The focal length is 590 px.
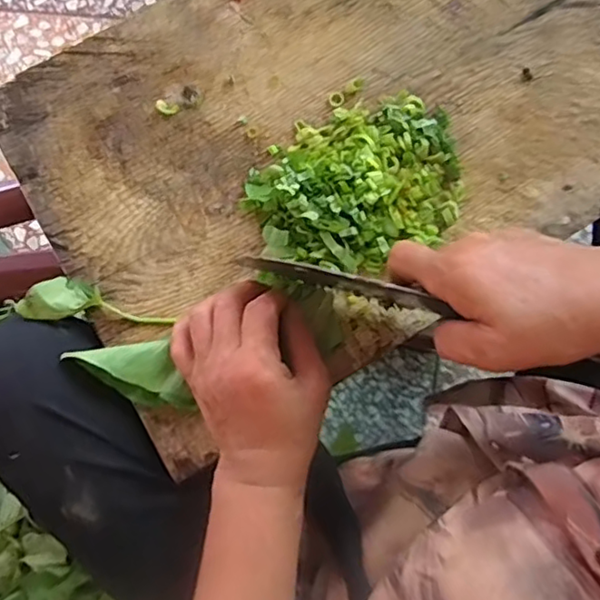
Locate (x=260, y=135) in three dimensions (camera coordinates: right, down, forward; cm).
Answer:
(-3.2, -13.0, 44.9)

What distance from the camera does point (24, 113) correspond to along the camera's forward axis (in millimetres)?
431

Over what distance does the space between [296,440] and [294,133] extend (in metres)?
0.225

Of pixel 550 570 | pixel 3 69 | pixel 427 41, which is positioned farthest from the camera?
pixel 3 69

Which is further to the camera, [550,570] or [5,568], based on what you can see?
[5,568]

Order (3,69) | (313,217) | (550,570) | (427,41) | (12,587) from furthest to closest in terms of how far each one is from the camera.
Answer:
1. (3,69)
2. (12,587)
3. (427,41)
4. (313,217)
5. (550,570)

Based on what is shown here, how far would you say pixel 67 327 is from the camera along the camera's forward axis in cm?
41.9

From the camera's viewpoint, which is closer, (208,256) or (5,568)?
(208,256)

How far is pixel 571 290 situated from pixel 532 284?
0.058ft

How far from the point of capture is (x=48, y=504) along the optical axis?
0.395 metres

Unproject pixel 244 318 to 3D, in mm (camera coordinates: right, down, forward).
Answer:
(-37, 9, 380)

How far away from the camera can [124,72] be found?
439 mm

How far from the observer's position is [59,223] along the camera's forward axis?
425 millimetres

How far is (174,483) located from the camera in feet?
1.384

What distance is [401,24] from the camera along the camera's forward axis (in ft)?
1.537

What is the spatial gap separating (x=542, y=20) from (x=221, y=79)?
26.6cm

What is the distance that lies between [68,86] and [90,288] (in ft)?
0.532

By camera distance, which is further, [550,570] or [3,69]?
[3,69]

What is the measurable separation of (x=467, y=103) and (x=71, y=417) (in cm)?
37.1

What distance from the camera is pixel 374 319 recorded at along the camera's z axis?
438 mm

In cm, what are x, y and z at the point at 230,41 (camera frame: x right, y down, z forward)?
(-5.7, -20.9, 45.0)

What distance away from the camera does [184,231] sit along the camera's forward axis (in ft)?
1.446

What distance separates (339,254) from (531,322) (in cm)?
15.2
